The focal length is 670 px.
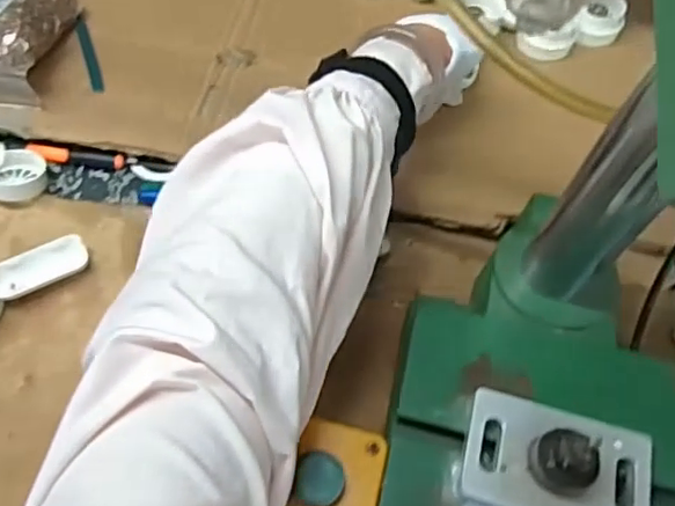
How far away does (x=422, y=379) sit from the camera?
0.401 m

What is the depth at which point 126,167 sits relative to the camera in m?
0.520

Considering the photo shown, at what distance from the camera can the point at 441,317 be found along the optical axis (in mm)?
415

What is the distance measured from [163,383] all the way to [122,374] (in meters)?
0.019

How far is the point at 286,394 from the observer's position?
0.880 ft

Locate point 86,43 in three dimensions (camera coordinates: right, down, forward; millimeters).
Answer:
(-220, -184, 564)

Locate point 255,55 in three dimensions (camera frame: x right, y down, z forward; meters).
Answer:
(-0.072, -0.173, 0.575)

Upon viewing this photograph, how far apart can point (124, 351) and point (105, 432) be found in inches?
1.22

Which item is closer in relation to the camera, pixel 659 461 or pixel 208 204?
pixel 208 204

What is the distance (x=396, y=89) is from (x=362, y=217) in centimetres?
10.0

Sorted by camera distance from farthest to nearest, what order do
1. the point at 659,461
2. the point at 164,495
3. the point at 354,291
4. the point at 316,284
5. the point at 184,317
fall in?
the point at 659,461, the point at 354,291, the point at 316,284, the point at 184,317, the point at 164,495

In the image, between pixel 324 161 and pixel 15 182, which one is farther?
pixel 15 182

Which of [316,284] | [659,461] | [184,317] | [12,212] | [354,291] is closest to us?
[184,317]

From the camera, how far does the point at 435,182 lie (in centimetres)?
52.1

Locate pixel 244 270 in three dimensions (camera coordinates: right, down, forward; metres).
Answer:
(-0.040, 0.007, 0.284)

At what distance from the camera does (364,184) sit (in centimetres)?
34.3

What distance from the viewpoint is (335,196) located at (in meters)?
0.315

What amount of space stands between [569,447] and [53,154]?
418 mm

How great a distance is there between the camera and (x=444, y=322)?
0.414m

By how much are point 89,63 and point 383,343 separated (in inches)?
13.59

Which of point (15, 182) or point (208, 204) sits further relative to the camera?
point (15, 182)

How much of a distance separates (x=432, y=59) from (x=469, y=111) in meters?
0.139

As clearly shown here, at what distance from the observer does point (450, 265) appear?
49.7cm
